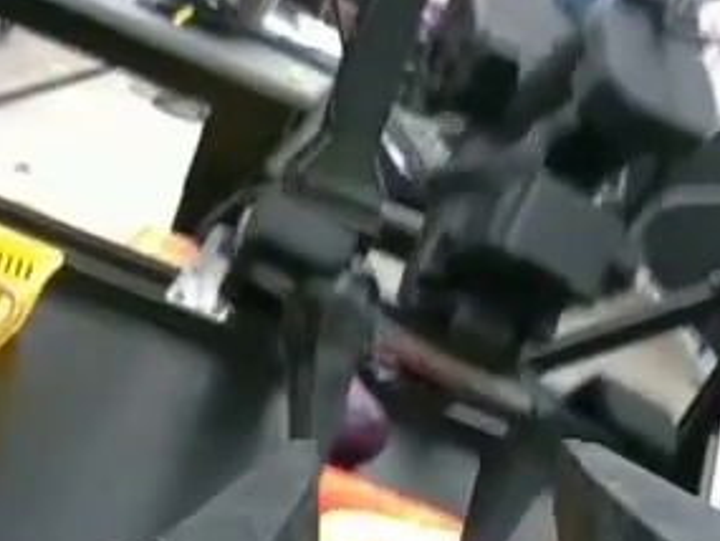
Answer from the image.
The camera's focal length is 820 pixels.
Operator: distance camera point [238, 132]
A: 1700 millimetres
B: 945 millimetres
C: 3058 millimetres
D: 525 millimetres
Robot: B
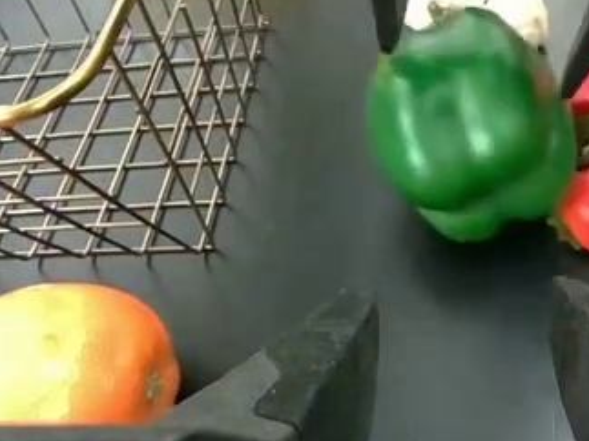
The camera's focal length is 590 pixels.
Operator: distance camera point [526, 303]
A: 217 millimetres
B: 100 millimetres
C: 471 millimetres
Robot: A
